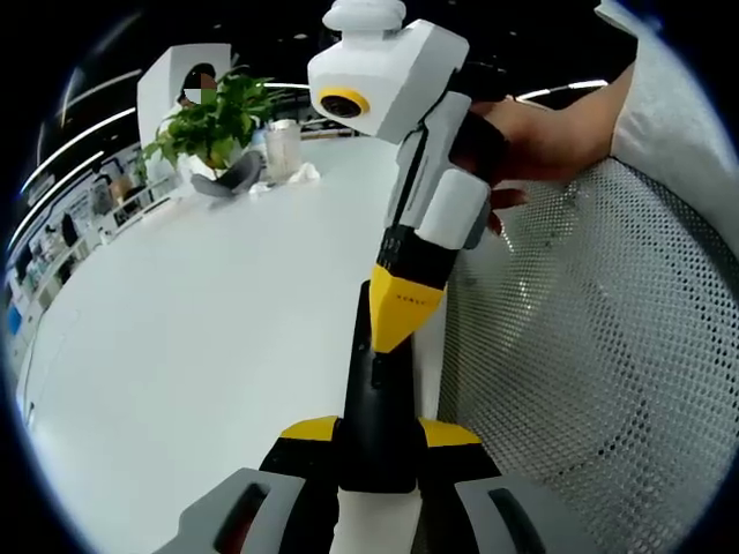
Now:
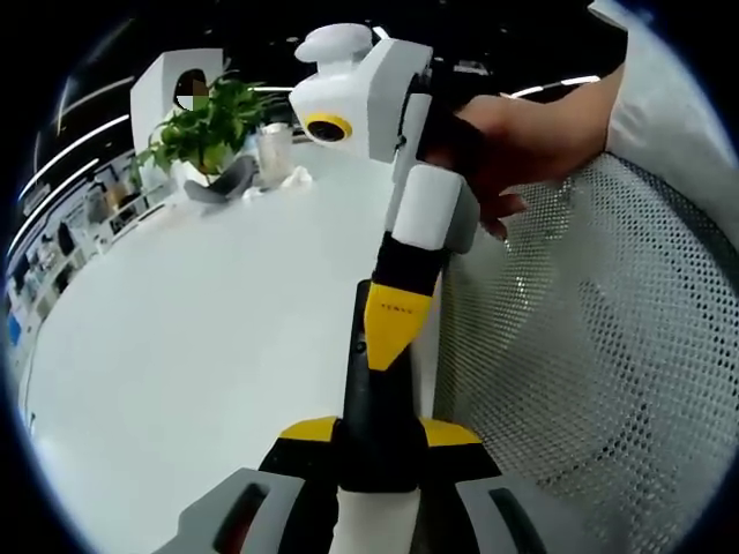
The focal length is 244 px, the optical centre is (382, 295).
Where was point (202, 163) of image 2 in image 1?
[209, 157]
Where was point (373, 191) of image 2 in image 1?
[380, 189]
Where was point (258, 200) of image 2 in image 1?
[264, 195]
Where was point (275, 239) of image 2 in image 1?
[282, 235]
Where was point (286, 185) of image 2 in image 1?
[294, 181]
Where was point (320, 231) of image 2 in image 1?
[327, 228]
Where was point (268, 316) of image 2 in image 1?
[274, 312]
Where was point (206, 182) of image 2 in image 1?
[213, 176]
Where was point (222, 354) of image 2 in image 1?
[226, 348]
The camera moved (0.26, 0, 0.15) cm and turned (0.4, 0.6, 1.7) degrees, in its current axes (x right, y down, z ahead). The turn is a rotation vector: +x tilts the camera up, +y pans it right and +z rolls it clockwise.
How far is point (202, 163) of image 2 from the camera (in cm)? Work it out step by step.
Same point in image 1: (209, 157)
Lens distortion: too large to triangulate
Estimated depth ≈ 37.1 cm
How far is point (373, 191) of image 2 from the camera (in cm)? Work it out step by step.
Same point in image 1: (380, 189)
Lens distortion: too large to triangulate
Estimated depth ≈ 39.6 cm
